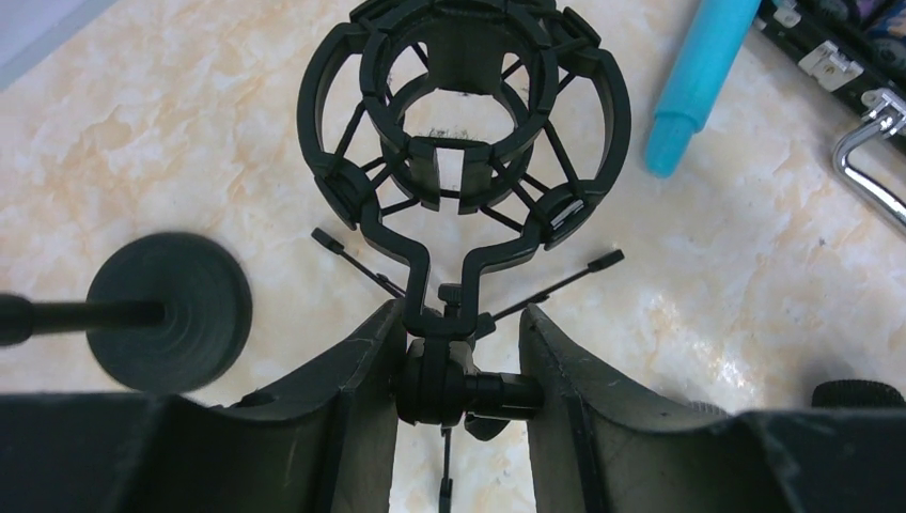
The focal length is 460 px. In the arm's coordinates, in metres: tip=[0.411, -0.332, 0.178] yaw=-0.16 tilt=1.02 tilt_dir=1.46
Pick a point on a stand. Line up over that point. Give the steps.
Stand: at (418, 257)
Going straight down, the gripper lands at: (460, 316)
Gap right in the picture ≈ -0.008 m
Gap up in the picture ≈ 0.015 m
Picture right, in the arm's axes = (cos(yaw), sin(yaw)) = (cos(-0.16), sin(-0.16)) = (0.987, -0.159)
Picture up, in the arm's axes = (-sin(yaw), cos(yaw)) = (0.159, 0.987)
Move = gap right × picture right + gap up × picture up = -0.008 × (0.987, -0.159) + 0.015 × (0.159, 0.987) = (-0.006, 0.016) m
Target = tip + move = (0.411, -0.332) + (-0.006, 0.016) = (0.405, -0.316) m
Length of the move = √((-0.006)² + 0.016²) = 0.017 m
Lined up before moving (within 0.02 m)? 0.017 < 0.02, so yes
